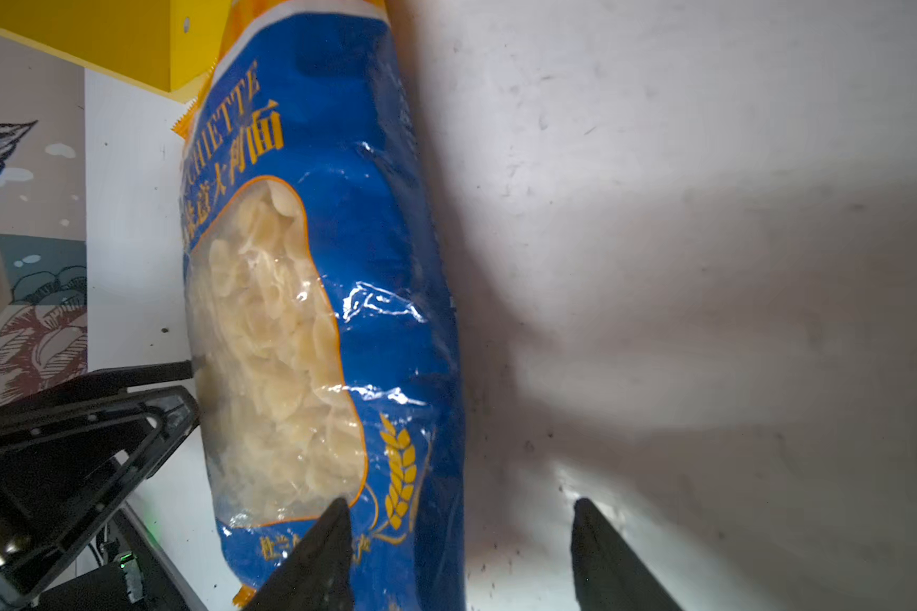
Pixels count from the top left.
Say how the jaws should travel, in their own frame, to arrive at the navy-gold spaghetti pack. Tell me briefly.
The move is 2 inches left, 1 inch up and 2 inches forward.
